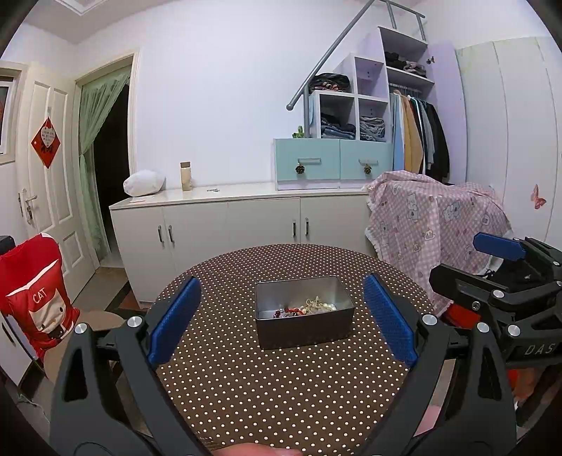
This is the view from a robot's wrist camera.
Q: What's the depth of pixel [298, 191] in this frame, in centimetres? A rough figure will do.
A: 117
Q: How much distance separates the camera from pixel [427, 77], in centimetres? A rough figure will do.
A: 114
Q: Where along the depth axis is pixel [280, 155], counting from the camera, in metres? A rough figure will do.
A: 1.14
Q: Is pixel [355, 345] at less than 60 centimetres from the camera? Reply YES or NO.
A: YES.
